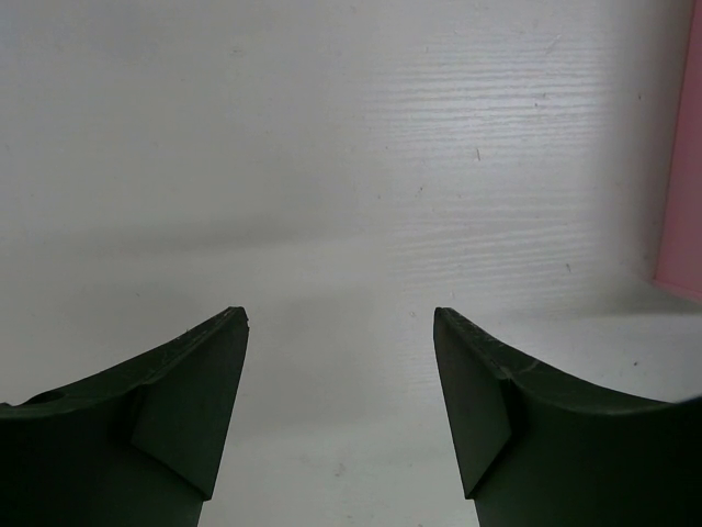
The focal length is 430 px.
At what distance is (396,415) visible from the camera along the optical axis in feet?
0.828

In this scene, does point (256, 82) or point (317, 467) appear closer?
point (256, 82)

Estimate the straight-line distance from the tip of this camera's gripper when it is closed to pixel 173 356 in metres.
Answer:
0.063

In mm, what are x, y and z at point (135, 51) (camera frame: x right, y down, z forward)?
(-109, -109, 212)

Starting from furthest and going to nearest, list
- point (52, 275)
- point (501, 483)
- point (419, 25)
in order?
point (52, 275), point (419, 25), point (501, 483)

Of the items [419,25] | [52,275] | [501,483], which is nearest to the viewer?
[501,483]

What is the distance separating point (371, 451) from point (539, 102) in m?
0.216

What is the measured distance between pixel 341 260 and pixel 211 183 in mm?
80

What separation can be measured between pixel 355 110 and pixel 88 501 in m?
0.197

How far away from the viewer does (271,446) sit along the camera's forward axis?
0.255 meters

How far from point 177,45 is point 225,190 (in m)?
0.074

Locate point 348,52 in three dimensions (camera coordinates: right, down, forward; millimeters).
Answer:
(-3, -108, 213)

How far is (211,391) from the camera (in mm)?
113

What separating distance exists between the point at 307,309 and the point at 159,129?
0.398 feet

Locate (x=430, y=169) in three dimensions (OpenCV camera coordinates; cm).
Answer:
(4.0, -5.2, 22.5)

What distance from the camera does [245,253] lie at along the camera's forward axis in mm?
232

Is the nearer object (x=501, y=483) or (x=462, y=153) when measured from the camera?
(x=501, y=483)

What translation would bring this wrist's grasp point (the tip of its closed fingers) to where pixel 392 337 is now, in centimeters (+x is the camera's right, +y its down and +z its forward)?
(2.7, 2.2, 9.3)

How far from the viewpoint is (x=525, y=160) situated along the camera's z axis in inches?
8.83

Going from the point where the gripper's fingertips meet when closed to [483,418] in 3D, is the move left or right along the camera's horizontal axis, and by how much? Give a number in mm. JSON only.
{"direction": "right", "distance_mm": 34}

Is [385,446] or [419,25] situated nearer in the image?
[419,25]

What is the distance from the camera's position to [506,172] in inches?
8.87

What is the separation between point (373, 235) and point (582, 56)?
5.47 inches

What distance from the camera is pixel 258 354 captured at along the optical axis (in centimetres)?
24.4

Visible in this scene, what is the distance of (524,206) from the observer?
0.751 ft

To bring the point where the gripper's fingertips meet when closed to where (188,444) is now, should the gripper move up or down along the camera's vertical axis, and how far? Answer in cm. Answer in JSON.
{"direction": "down", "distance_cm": 2.4}

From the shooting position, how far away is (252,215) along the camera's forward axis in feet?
0.748
